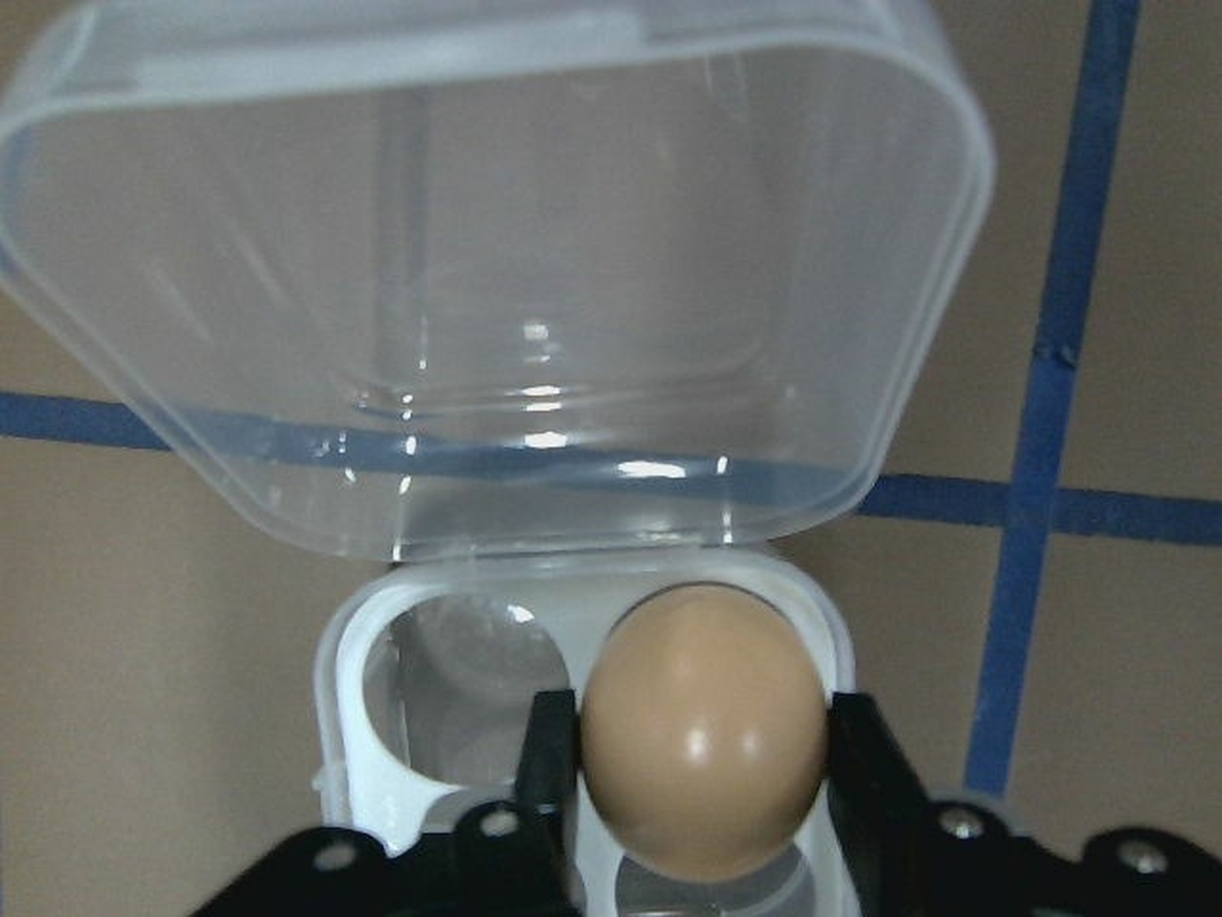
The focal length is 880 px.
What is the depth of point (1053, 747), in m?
0.20
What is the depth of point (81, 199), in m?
0.18
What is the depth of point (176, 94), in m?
0.17
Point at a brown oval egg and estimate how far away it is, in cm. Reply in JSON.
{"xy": [701, 707], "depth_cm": 14.2}
